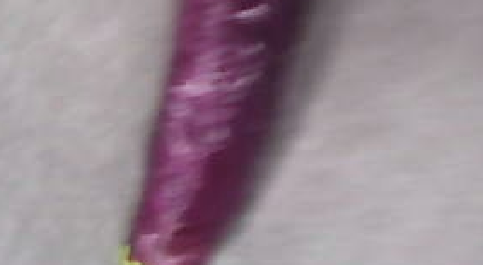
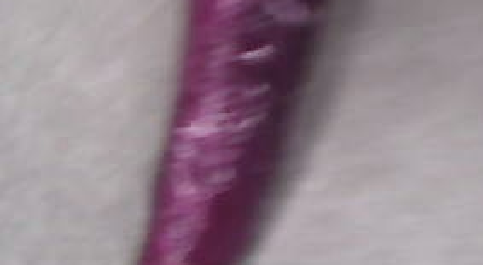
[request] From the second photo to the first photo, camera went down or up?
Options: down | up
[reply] down
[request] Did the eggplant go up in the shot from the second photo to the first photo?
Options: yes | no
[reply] yes
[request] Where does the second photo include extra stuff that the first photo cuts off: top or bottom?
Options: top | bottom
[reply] top
